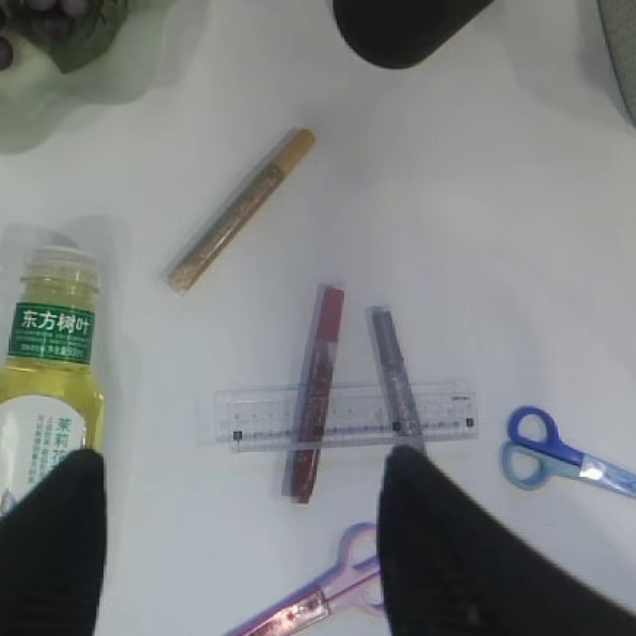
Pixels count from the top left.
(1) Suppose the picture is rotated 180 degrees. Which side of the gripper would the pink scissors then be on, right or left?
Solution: left
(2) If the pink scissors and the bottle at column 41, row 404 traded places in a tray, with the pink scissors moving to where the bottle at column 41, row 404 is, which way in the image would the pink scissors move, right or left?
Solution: left
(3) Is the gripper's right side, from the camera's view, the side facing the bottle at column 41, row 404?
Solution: no
